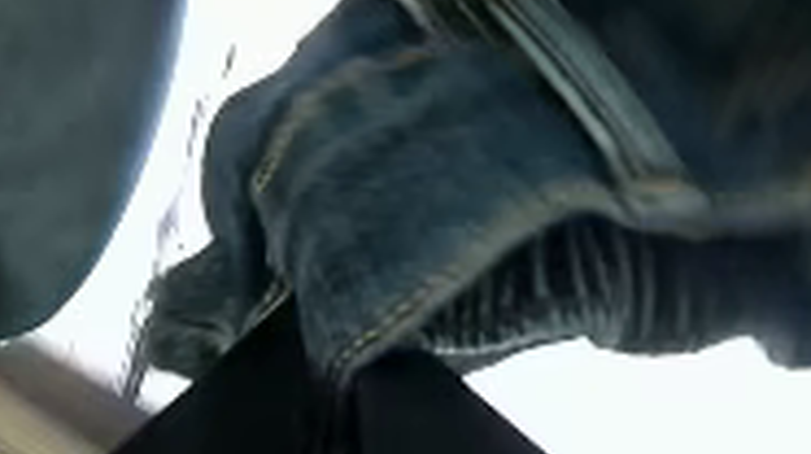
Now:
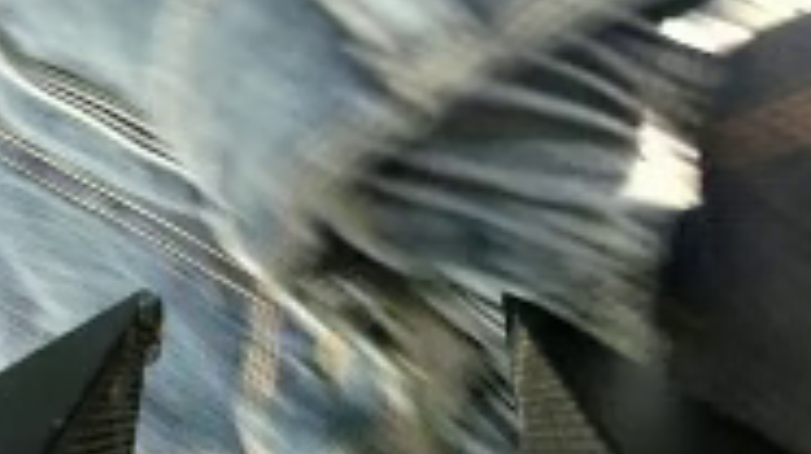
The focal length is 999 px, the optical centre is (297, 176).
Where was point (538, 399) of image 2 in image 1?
on the gripper
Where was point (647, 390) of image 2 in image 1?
on the gripper
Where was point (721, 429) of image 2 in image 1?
on the gripper
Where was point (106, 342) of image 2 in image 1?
on the gripper
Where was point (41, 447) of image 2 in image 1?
on the gripper
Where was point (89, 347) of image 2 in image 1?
on the gripper
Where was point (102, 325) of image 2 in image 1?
on the gripper
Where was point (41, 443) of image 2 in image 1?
on the gripper
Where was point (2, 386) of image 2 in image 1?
on the gripper
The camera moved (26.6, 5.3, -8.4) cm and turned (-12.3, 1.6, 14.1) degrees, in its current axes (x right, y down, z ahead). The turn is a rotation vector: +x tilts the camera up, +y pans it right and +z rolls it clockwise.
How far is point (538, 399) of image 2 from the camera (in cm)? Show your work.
In image 1: it moves with the camera, so can't triangulate
Estimated depth ≈ 14.2 cm
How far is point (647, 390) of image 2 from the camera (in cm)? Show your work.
In image 1: it moves with the camera, so can't triangulate
Estimated depth ≈ 11.7 cm
